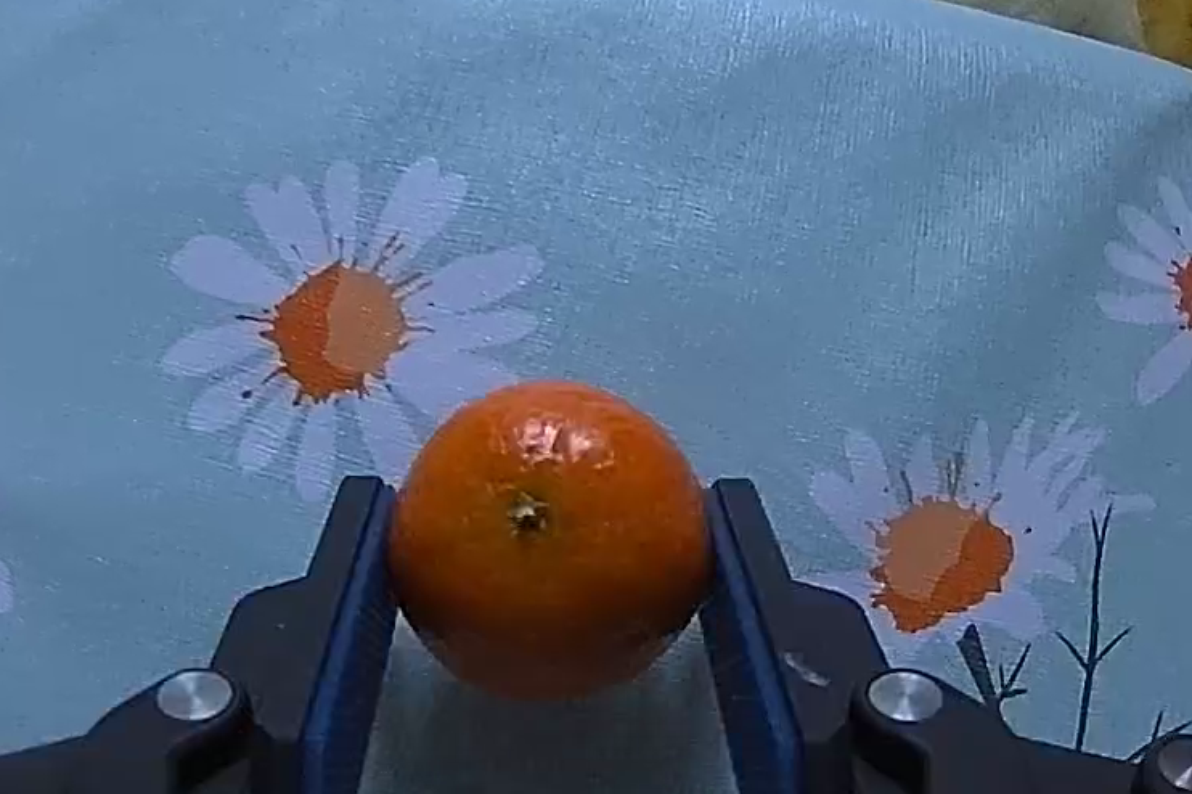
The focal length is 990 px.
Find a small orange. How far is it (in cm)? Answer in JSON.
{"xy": [550, 553], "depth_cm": 9.7}
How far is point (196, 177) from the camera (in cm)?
16.9
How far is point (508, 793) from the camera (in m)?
0.120
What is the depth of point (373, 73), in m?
0.177
